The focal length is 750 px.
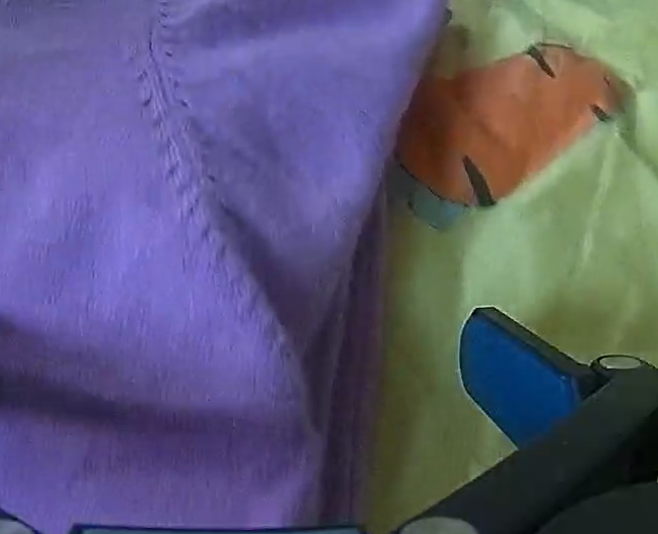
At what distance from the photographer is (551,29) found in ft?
0.759

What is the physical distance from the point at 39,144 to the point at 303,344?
74 mm

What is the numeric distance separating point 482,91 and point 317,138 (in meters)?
0.066

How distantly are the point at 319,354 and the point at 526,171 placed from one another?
8.3 cm

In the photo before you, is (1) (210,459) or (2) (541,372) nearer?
(2) (541,372)

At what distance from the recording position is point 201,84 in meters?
0.172

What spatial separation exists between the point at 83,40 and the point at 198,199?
0.063 meters

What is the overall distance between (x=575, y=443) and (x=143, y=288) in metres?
0.090

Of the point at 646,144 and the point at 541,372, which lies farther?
the point at 646,144

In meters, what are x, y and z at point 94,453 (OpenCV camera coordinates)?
(-0.043, 0.036, 0.134)

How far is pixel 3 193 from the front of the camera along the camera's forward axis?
0.152 m

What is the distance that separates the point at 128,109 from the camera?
16.6 centimetres

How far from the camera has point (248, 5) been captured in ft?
0.620

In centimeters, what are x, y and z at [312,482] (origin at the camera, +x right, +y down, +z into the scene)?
(-0.2, 3.8, 12.9)

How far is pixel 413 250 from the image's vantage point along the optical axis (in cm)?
18.4

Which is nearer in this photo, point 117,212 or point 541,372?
point 541,372

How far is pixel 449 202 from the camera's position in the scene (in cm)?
19.2

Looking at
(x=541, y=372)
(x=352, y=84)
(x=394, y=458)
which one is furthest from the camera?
(x=352, y=84)

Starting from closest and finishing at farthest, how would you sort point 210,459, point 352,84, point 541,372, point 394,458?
1. point 541,372
2. point 210,459
3. point 394,458
4. point 352,84

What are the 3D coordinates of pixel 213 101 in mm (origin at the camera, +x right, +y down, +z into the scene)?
(-27, -38, 170)

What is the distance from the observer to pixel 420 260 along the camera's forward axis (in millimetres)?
183

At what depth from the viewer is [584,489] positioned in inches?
2.90

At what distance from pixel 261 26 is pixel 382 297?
0.250 feet
